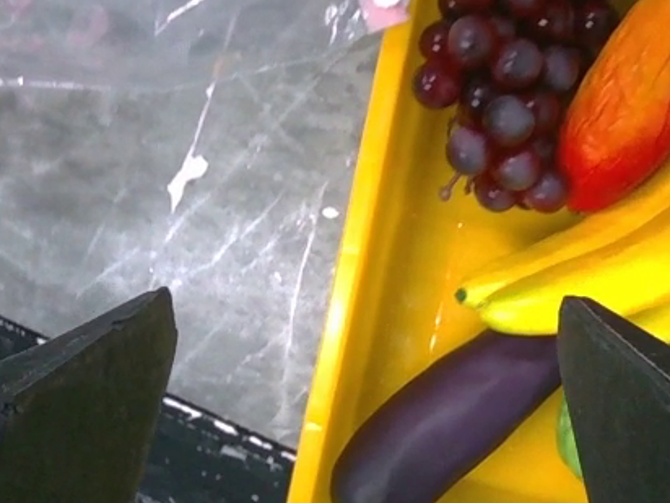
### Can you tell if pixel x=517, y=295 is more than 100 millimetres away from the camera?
Yep

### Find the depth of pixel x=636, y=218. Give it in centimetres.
29.7 centimetres

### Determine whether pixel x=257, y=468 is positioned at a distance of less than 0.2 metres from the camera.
Nope

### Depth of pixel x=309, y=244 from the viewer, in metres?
0.385 metres

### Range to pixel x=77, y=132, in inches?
16.1 inches

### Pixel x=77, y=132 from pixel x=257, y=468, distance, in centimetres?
21.6 centimetres

